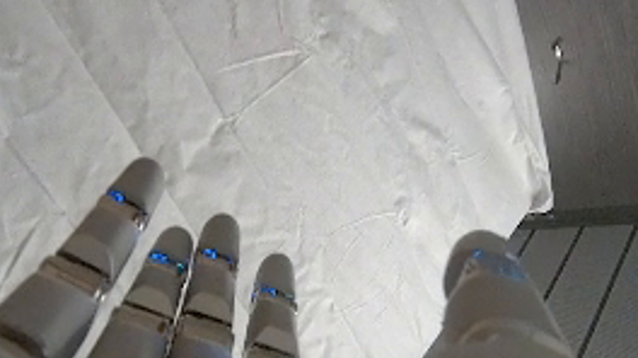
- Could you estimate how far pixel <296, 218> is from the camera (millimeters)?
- 740 mm
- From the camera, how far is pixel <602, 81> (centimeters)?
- 190.5 cm
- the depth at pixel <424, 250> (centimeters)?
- 93.2 cm
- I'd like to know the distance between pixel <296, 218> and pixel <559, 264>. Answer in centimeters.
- 155.9 cm
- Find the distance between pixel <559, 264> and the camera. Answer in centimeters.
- 199.1 cm
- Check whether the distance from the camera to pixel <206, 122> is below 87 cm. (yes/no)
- Yes
